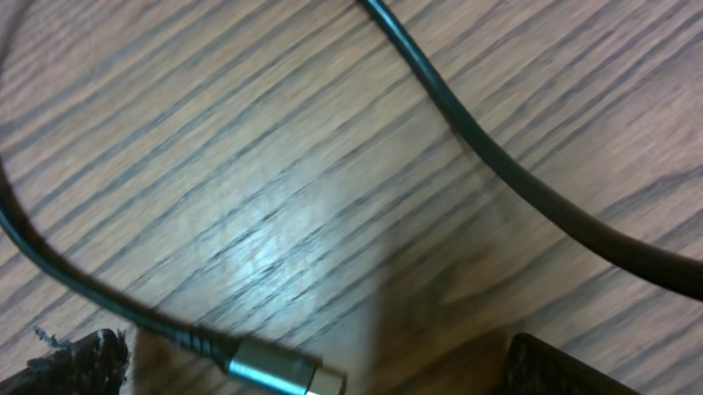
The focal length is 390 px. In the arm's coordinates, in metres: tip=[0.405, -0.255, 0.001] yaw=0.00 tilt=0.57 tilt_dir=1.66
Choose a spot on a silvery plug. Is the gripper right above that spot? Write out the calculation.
Silvery plug: at (290, 377)
Where the gripper would land: (321, 345)
Offset right in the picture ≈ -0.007 m
Offset up in the picture ≈ -0.007 m
Picture right, in the arm's axes = (cos(yaw), sin(yaw)) = (cos(0.00), sin(0.00)) = (1.000, 0.000)
Picture up, in the arm's axes = (-sin(yaw), cos(yaw)) = (0.000, 1.000)
Move = offset right · picture right + offset up · picture up = -0.007 · (1.000, 0.000) + (-0.007) · (0.000, 1.000) = (-0.007, -0.007) m
New position = tip + move = (0.405, -0.255) + (-0.007, -0.007) = (0.398, -0.262) m
Distance to move = √((-0.007)² + (-0.007)²) = 0.010 m
Lined up (within 0.02 m)? 0.010 < 0.02, so yes
